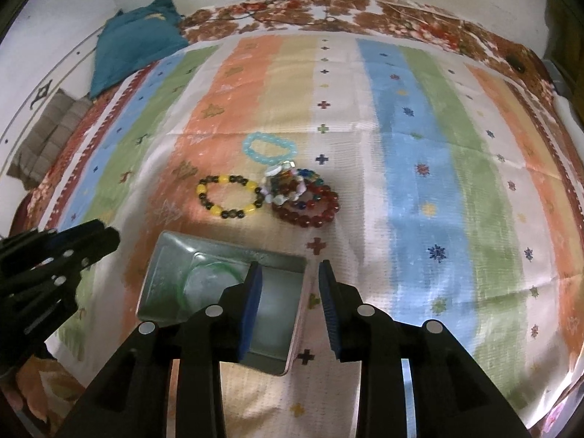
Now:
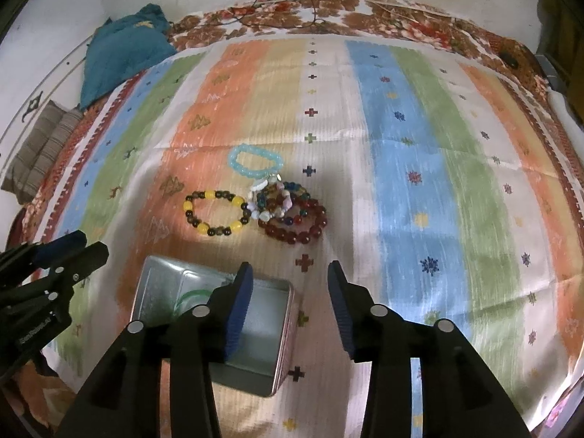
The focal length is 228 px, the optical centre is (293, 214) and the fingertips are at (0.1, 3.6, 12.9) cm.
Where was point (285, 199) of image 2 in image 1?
[298, 184]
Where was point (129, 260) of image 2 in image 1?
[139, 242]
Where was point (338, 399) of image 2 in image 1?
[347, 385]
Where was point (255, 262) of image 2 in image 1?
[267, 245]
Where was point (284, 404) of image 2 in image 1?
[293, 389]
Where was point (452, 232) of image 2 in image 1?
[458, 223]
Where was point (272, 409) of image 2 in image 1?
[280, 394]
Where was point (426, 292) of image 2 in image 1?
[434, 278]
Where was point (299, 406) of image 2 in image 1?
[307, 391]
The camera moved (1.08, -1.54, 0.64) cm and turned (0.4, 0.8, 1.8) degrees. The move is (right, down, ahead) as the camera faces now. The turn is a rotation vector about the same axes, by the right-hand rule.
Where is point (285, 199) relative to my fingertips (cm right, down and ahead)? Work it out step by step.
Match in image 1: (298, 184)
Lens distortion: small
With the camera's turn undone = (298, 184) rotated by (-0.4, -0.8, -1.8) degrees = (294, 186)
Parallax in y = 186 - 199 = -13 px
Pixels from centre = 186 - 214 = -28 px
Depth = (focal length × move down - pixels from centre × move ahead) / parallax = (228 × (-1.54) - (-28) × 0.64) / (-13) = (-351.12 - (-17.92)) / (-13) = -333.2 / (-13) = 25.6 cm
Right of the camera ≈ -1.0 cm
Down from the camera ≈ -1.8 cm
From the fingertips = (right, down, depth) - fingertips = (-1.0, -1.8, 25.6) - (0.1, 3.6, 12.9) = (-1.1, -5.4, 12.7) cm
If I closed now, would that point be between the fingertips? no
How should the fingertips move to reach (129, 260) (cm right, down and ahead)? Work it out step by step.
Match in image 1: (139, 242)
Lens distortion: too large to triangulate
Depth ≈ 23.5 cm
Right of the camera ≈ -21.4 cm
Down from the camera ≈ 5.9 cm
From the fingertips = (right, down, depth) - fingertips = (-21.4, 5.9, 23.5) - (0.1, 3.6, 12.9) = (-21.5, 2.3, 10.6) cm
If I closed now, would that point be between the fingertips? no
